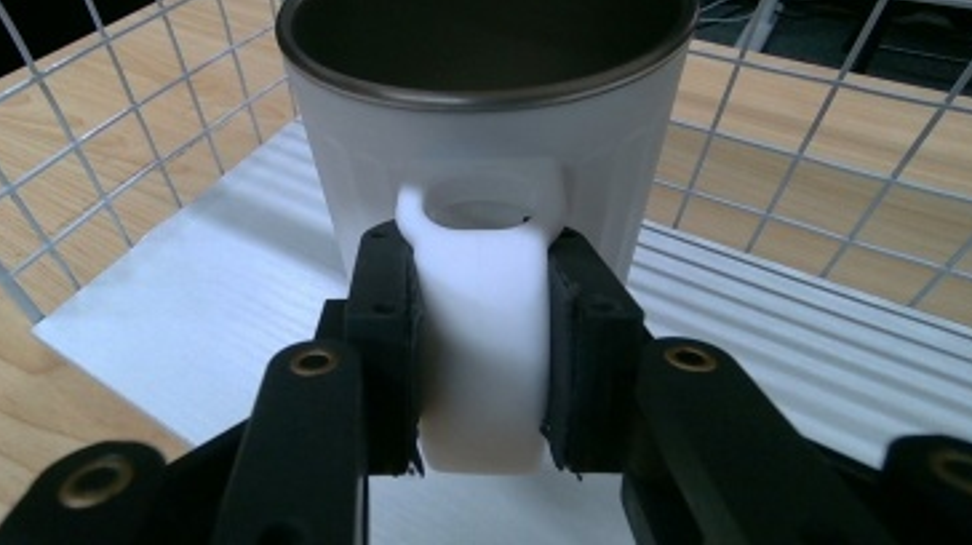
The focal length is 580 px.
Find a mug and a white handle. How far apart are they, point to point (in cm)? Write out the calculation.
Mug: at (481, 44), depth ~ 16.9 cm
White handle: at (487, 321), depth ~ 8.0 cm
Offset in the image plane ~ 6.6 cm
Depth offset = 16.9 - 8.0 = 8.9 cm
Total distance = sqrt(offset in the image plane**2 + depth offset**2) = sqrt(6.6**2 + 8.9**2) = 11.1 cm
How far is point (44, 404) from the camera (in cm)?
19.7
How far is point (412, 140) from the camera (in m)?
0.086
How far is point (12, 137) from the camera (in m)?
0.311
